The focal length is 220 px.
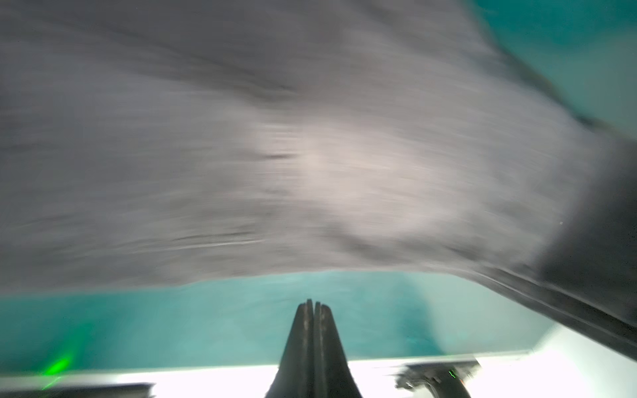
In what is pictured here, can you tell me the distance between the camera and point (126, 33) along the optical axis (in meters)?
0.11

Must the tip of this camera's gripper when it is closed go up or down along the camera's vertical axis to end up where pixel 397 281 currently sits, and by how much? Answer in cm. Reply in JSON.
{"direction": "down", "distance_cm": 4.5}

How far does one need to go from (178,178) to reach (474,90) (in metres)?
0.22

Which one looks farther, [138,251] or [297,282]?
[297,282]

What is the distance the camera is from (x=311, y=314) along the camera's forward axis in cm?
8.7

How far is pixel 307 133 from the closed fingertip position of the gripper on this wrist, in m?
0.10

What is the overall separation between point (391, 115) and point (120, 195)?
0.620ft

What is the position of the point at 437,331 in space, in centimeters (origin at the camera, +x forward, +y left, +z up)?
(35.8, -19.5, -20.5)

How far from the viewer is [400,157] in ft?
0.56

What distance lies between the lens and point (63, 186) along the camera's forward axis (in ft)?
0.45

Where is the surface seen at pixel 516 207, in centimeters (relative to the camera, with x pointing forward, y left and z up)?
(22.9, -20.6, -1.1)

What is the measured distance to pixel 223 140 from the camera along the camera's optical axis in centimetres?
14.4

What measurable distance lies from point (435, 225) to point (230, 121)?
0.20m

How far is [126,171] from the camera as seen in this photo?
0.14 meters

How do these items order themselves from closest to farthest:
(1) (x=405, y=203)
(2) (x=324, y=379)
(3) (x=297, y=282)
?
1. (2) (x=324, y=379)
2. (1) (x=405, y=203)
3. (3) (x=297, y=282)

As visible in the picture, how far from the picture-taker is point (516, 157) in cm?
19.9

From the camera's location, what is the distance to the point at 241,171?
15.4cm

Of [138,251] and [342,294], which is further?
[342,294]

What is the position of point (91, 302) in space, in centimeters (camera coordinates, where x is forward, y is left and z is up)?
(18.9, 19.2, -8.6)

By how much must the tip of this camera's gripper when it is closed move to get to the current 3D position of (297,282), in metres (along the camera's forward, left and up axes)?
(0.135, 0.020, -0.033)

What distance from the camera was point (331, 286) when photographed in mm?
245

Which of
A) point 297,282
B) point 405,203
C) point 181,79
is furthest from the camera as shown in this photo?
point 297,282

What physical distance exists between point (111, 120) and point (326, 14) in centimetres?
13.4

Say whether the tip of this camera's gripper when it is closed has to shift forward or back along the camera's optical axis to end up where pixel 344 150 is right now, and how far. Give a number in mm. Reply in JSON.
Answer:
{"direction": "forward", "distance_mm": 63}

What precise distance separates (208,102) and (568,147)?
0.31m

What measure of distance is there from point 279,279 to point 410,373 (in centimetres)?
36.9

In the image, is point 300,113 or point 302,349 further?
point 300,113
